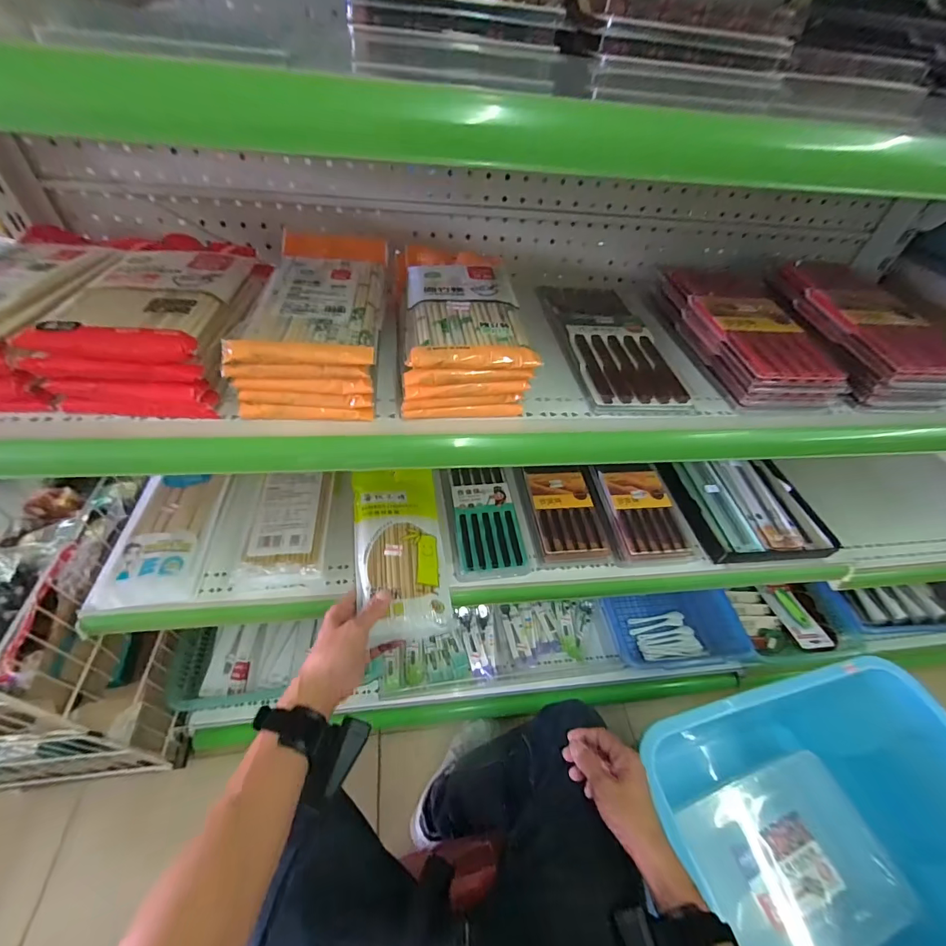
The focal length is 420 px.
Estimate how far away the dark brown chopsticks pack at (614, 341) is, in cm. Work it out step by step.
Edges: (537, 289), (692, 408)
Actual size ≈ 24.4 cm
Size in the image = √((692 − 537)² + (408 − 289)²) = 195 px
Distance = focal length × actual size ÷ size in the image = 420 × 24.4 ÷ 195 = 52.6 cm
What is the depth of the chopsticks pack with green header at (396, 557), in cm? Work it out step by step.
Edges: (386, 470), (410, 641)
Actual size ≈ 24.3 cm
Size in the image = √((410 − 386)² + (641 − 470)²) = 173 px
Distance = focal length × actual size ÷ size in the image = 420 × 24.3 ÷ 173 = 59.0 cm
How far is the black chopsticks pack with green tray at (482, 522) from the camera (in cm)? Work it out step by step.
Edges: (477, 468), (494, 575)
Actual size ≈ 18.5 cm
Size in the image = √((494 − 477)² + (575 − 468)²) = 108 px
Distance = focal length × actual size ÷ size in the image = 420 × 18.5 ÷ 108 = 71.9 cm
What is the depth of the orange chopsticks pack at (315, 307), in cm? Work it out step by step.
Edges: (223, 342), (378, 341)
Actual size ≈ 15.4 cm
Size in the image = √((378 − 223)² + (342 − 341)²) = 155 px
Distance = focal length × actual size ÷ size in the image = 420 × 15.4 ÷ 155 = 41.7 cm
